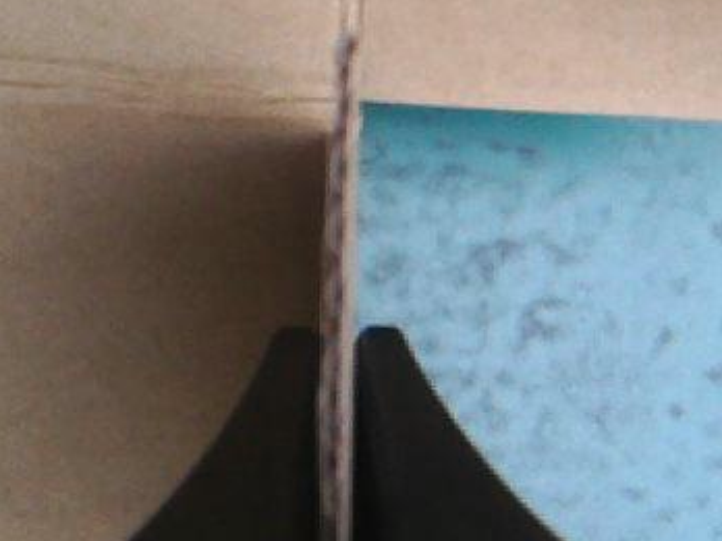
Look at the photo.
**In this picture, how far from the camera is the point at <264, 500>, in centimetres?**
8.5

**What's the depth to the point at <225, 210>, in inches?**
7.1

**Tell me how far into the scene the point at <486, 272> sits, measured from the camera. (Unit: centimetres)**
20.0

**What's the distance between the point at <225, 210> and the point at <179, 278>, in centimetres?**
1.4

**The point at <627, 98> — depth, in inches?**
8.0

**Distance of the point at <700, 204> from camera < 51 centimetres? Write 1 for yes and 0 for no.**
1

